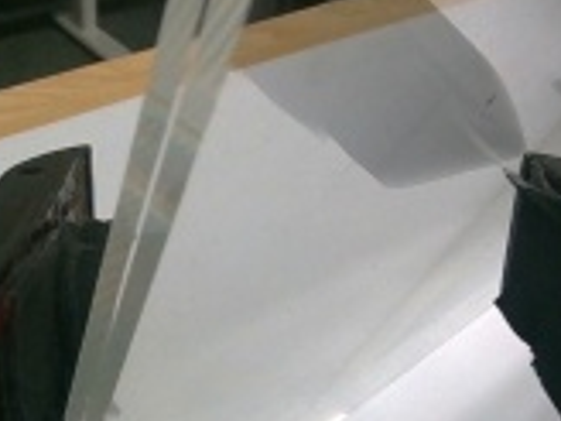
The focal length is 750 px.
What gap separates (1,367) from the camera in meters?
0.07

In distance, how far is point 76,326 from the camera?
88 millimetres

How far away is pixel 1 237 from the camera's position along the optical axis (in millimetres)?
78

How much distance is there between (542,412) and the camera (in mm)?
249

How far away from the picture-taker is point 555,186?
0.10m

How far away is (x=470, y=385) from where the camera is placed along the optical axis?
0.835 feet

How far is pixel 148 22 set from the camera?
6.788 feet
